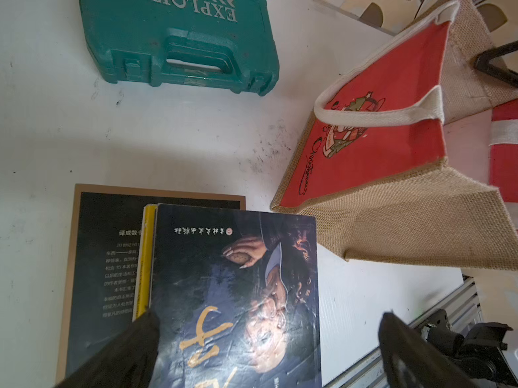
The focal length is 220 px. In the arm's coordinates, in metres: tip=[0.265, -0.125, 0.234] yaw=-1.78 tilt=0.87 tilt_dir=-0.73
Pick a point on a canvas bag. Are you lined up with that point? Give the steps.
Canvas bag: pixel (372, 152)
Where the gripper would land if lowered straight down: (215, 299)
Error right in the image ≈ 0.143 m
Error up in the image ≈ 0.123 m
Image right, in the arm's axes = (cos(yaw), sin(yaw)) = (cos(-1.78), sin(-1.78)) = (-0.208, -0.978)
Image up, in the arm's axes = (-sin(yaw), cos(yaw)) = (0.978, -0.208)
Move = error right × image right + error up × image up = 0.143 × (-0.208, -0.978) + 0.123 × (0.978, -0.208) = (0.091, -0.165) m
Goal = tip + move = (0.265, -0.125) + (0.091, -0.165) = (0.356, -0.290) m
Length of the move = √(0.091² + (-0.165)²) = 0.188 m
Lined up (within 0.02 m)? 0.188 ≥ 0.02, so no
